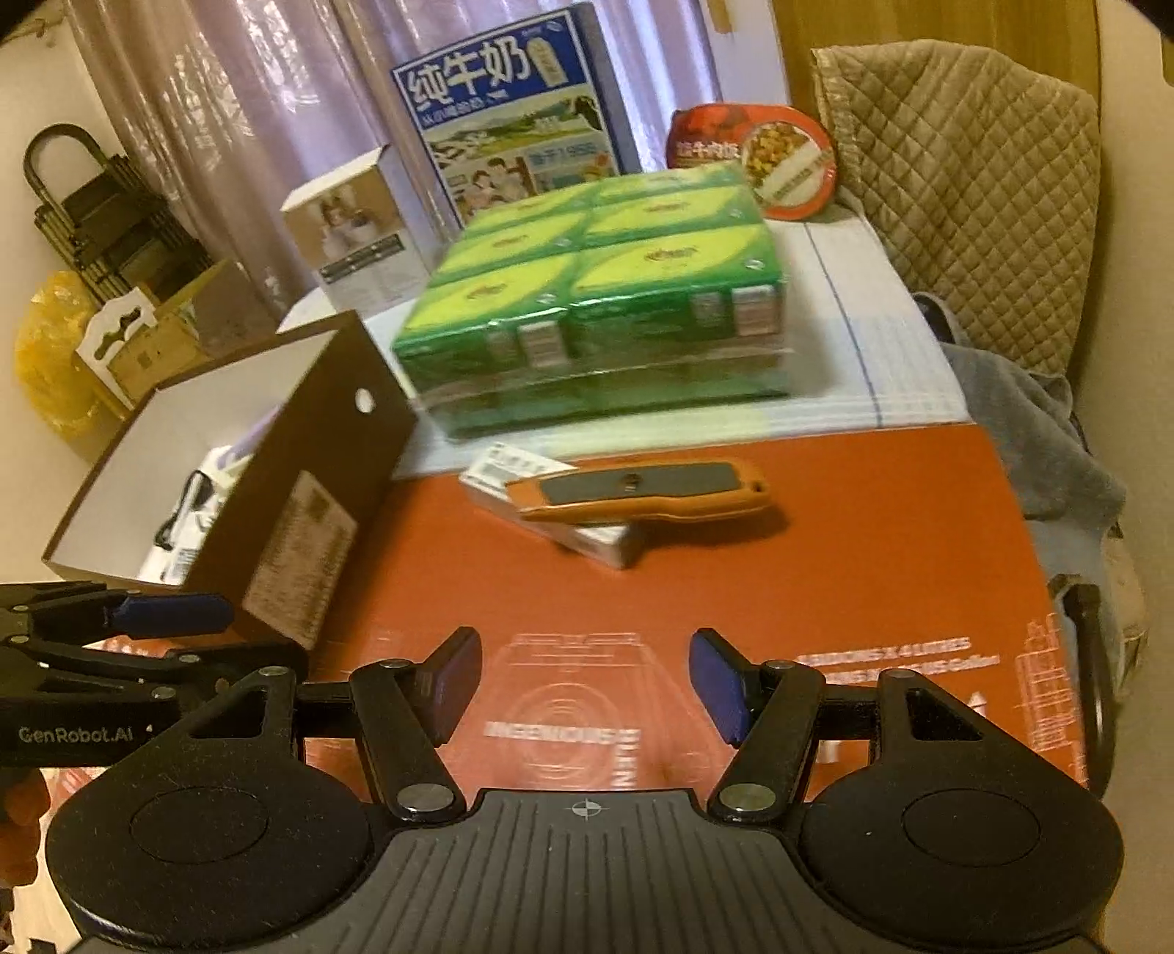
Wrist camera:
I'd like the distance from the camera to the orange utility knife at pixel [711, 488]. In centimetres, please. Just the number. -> 27.9
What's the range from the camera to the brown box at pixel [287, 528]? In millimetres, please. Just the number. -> 311
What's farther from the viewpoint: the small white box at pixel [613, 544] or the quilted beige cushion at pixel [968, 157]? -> quilted beige cushion
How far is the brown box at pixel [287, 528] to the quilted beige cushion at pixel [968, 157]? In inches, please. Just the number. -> 31.1
